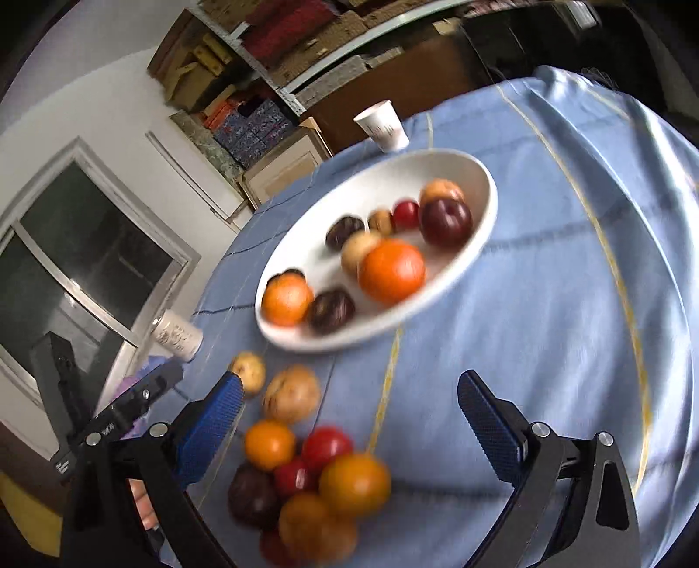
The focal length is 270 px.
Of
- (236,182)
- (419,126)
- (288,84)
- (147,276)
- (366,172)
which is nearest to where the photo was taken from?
(366,172)

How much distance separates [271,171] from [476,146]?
1362 millimetres

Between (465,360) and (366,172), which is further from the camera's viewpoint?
(366,172)

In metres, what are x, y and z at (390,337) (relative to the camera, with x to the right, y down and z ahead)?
(0.028, 0.028, 0.190)

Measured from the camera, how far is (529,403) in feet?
0.354

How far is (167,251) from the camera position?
1239 millimetres

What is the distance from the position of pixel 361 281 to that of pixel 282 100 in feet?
4.868

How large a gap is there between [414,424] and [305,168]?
1412mm

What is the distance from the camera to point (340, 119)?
1.105 meters

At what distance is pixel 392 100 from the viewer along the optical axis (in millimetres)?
969

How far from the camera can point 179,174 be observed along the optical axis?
1.223m

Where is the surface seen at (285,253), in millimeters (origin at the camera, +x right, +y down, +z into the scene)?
(-81, -56, 323)

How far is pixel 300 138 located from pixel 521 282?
136.5 centimetres

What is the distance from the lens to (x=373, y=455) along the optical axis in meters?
0.143

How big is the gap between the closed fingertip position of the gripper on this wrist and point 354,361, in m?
0.069

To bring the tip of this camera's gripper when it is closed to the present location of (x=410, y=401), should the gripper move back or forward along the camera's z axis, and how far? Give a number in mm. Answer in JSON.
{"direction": "forward", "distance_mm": 23}

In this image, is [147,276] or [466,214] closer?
[466,214]

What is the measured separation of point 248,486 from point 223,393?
0.278ft

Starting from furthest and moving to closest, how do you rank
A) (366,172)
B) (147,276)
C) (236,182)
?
1. (236,182)
2. (147,276)
3. (366,172)

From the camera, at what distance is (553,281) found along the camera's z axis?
135mm

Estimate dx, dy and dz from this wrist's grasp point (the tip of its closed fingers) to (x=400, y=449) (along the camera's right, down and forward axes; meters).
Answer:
(0.027, 0.051, 0.007)

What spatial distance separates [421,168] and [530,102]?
0.257 metres

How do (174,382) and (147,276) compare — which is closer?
(174,382)

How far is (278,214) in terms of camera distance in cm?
57.9

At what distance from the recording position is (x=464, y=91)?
32.70 inches

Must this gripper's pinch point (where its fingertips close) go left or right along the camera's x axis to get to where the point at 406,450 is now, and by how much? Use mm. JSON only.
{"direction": "right", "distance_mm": 30}

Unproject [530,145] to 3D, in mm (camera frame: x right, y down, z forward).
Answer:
(201, -171, 217)
